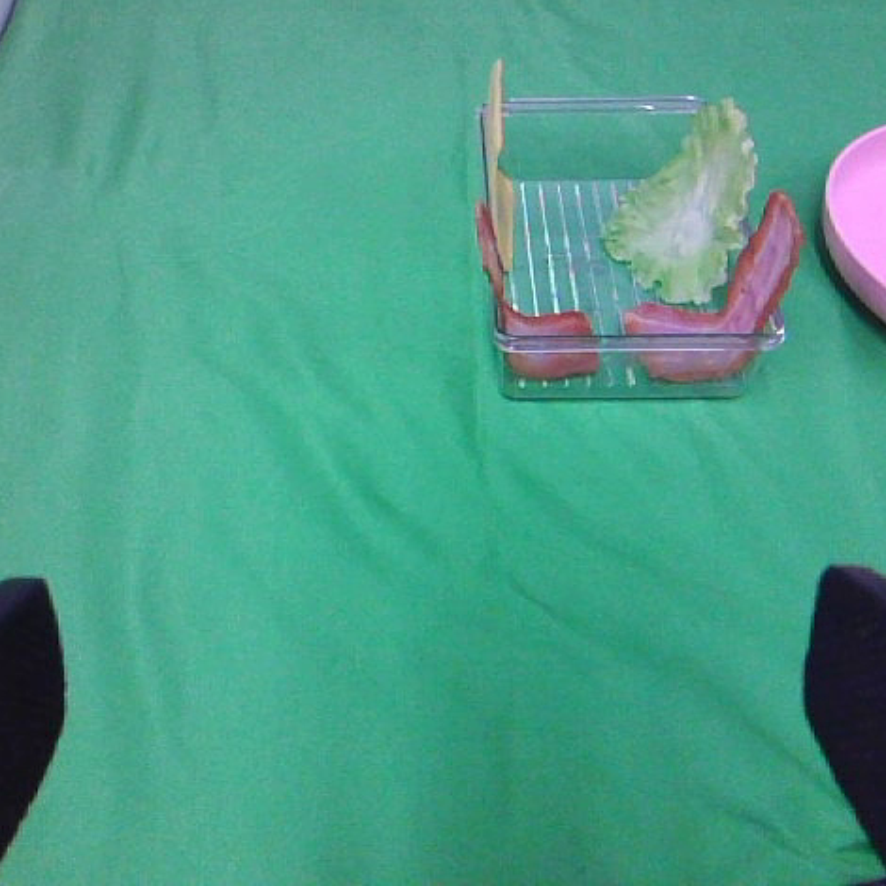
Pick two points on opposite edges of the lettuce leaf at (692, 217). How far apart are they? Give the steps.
Physical size ≈ 8.9 cm
Opposite edges: (635, 279), (754, 151)
Size in pixels = √((754 - 635)² + (279 - 151)²) = 175 px
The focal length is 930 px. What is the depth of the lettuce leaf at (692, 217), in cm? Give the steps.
Depth = focal length × physical size / size in pixels = 930 × 8.9 / 175 = 47.3 cm
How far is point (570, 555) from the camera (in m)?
0.406
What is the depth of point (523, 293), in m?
0.509
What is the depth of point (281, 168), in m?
0.577
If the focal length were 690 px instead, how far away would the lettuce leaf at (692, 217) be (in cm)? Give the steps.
Depth = focal length × physical size / size in pixels = 690 × 8.9 / 175 = 35.1 cm
